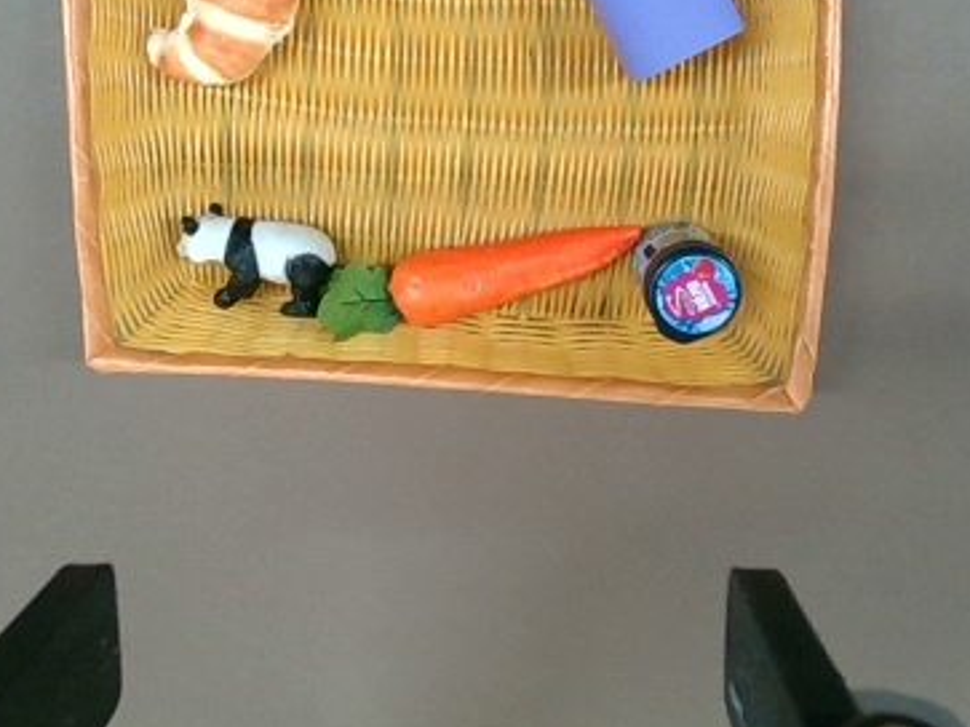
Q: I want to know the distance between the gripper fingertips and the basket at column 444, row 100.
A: About 450 mm from the basket at column 444, row 100.
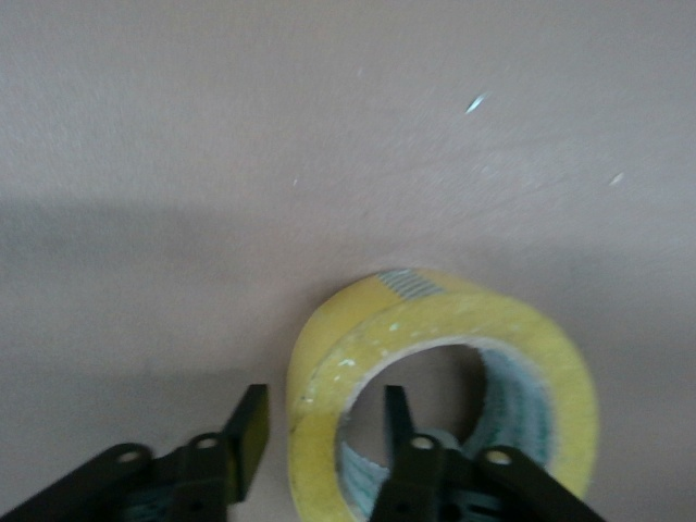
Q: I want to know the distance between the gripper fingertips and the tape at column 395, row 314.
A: About 61 mm from the tape at column 395, row 314.
